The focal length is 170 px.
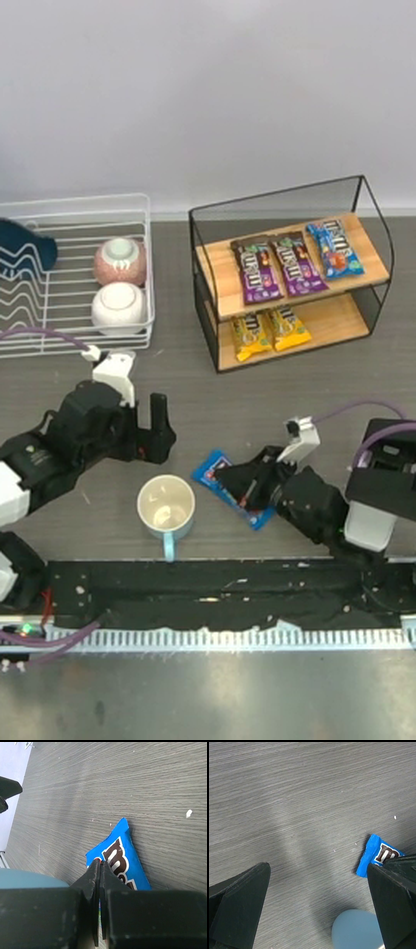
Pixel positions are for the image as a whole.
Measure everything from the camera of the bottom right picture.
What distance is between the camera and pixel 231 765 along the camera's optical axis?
21.1 cm

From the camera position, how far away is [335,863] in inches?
9.41

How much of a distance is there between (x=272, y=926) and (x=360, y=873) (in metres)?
0.14

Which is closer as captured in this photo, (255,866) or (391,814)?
(255,866)

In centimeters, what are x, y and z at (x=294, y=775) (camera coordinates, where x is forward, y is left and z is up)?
(22.7, 2.4, 9.4)

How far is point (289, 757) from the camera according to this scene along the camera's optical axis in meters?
0.23

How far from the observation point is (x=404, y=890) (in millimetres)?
88

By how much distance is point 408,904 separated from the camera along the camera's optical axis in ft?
0.27

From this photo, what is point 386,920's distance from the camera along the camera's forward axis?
0.356 ft

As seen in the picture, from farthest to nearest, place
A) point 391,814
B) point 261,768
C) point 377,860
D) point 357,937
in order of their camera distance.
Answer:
1. point 391,814
2. point 377,860
3. point 261,768
4. point 357,937

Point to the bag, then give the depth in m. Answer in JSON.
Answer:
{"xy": [369, 855], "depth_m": 0.240}

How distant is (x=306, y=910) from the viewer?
23.0 centimetres

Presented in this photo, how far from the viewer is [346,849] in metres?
0.24

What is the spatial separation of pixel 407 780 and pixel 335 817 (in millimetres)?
142

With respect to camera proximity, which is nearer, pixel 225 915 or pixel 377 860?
pixel 225 915

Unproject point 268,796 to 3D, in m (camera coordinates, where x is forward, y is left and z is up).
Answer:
(0.220, 0.056, 0.063)

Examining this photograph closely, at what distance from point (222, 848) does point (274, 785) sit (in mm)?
100

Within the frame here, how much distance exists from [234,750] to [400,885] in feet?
0.77
